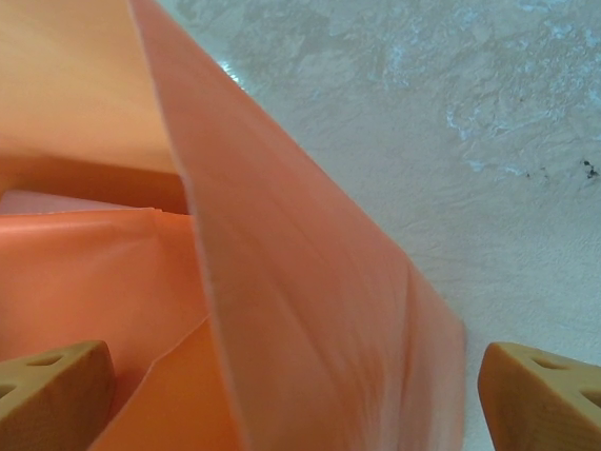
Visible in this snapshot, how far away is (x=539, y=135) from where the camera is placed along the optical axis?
7.95 inches

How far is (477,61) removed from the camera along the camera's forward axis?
0.221 metres

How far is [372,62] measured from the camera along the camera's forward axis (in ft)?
0.819

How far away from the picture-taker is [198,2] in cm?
32.9

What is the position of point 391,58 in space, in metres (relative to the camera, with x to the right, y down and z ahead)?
(0.054, -0.099, 0.244)

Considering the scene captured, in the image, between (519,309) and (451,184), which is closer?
(519,309)

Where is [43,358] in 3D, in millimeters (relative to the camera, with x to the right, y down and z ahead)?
(-52, 27, 83)

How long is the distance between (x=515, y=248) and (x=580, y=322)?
41 mm

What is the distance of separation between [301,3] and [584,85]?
0.596 ft

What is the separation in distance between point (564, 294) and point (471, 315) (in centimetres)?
4.1

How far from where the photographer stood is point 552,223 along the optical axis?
0.636ft

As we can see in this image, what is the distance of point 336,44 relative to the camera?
26.3 cm

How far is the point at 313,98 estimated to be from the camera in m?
0.264

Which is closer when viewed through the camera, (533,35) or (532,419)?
(532,419)

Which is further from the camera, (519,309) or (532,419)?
(519,309)

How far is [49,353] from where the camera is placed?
85 mm

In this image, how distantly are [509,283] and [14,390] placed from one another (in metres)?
0.195
